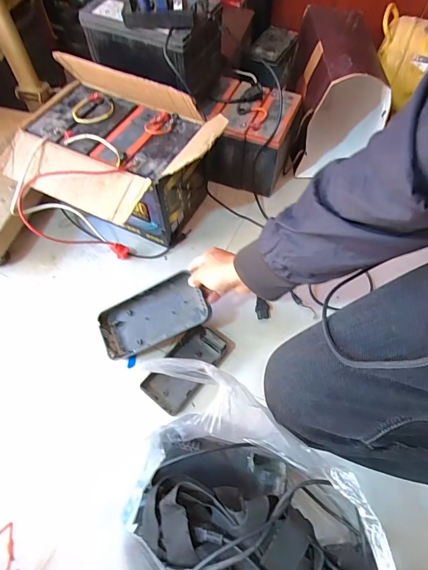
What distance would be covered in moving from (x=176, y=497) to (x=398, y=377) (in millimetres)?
317

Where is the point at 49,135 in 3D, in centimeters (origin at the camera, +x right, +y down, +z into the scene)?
(-31.7, -28.8, 69.7)

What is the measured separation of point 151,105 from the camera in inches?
29.17

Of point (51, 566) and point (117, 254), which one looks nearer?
point (51, 566)

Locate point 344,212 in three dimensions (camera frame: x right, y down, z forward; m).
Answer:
(0.125, -0.069, 0.339)

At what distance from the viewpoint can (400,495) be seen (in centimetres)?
54.7

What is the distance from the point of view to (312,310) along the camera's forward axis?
2.412 ft

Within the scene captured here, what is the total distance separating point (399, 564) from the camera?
1.748ft

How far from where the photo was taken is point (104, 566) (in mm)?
559

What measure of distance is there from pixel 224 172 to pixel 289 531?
2.420 feet

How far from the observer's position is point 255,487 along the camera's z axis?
556 millimetres

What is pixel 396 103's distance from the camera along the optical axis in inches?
32.59

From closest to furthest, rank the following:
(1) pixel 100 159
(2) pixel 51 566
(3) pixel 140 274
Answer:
1. (2) pixel 51 566
2. (1) pixel 100 159
3. (3) pixel 140 274

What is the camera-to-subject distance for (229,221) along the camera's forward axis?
2.804 feet

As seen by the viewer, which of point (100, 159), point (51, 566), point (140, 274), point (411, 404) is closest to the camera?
point (411, 404)

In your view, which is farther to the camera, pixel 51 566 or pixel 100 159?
pixel 100 159

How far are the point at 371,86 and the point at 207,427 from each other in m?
0.945

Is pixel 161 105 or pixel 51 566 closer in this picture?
pixel 51 566

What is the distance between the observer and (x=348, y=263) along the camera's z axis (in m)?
0.373

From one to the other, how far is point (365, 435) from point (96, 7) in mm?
831

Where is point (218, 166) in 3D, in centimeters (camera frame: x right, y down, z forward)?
(1.2, -29.5, 88.9)

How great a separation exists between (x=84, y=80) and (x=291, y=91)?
0.458 metres

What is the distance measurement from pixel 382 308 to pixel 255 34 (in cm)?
97.3
